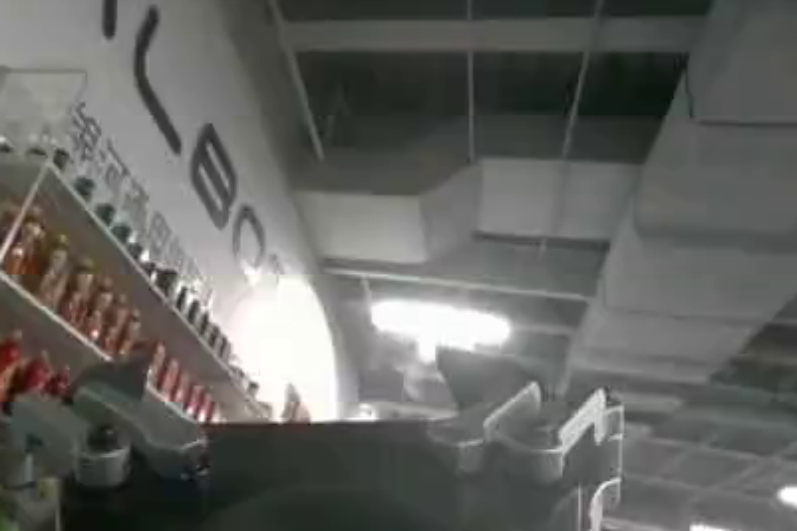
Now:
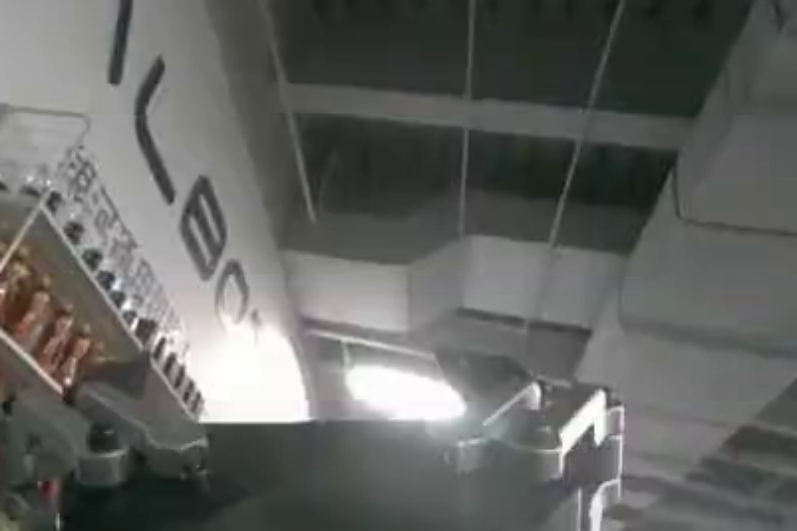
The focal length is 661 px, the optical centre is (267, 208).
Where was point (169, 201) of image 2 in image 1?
[177, 151]
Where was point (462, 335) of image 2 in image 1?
[480, 259]
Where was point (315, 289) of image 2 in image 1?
[330, 228]
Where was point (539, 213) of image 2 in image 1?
[550, 130]
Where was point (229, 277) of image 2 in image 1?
[244, 222]
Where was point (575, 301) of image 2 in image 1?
[591, 215]
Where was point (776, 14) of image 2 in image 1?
out of view
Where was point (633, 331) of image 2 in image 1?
[650, 240]
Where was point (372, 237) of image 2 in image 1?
[383, 170]
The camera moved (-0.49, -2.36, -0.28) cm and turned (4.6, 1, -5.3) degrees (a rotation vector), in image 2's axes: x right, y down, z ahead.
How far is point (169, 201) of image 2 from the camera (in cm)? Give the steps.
In image 1: (177, 151)
Lens distortion: small
With the camera's turn undone = (177, 151) rotated by (-4.6, -1, 5.3) degrees = (169, 195)
Shift in y = 195 − 201 = -6 px, too small to triangulate
Estimated depth ≈ 327.6 cm
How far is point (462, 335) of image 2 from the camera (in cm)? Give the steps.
In image 1: (480, 259)
Lens distortion: small
With the camera's turn undone = (480, 259) rotated by (-4.6, -1, 5.3) degrees = (461, 331)
Shift in y = 331 − 335 = -4 px, too small to triangulate
Estimated depth ≈ 568.9 cm
